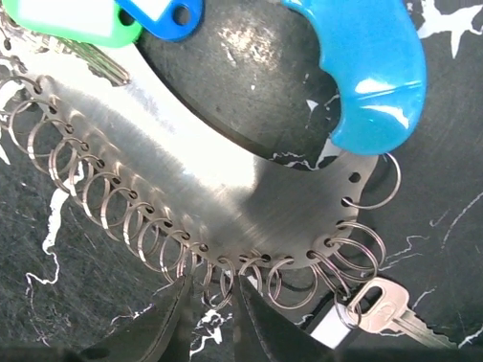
If the bright blue clip near <171, 19> is dragged toward the silver key near <390, 313>, which side of the bright blue clip near <171, 19> leads, left or right?
Answer:
right
A crop window is centered on the silver key near <390, 313>. To re-center it on the bright blue clip near <171, 19>, which way should it slide, right or left?
Answer:
left
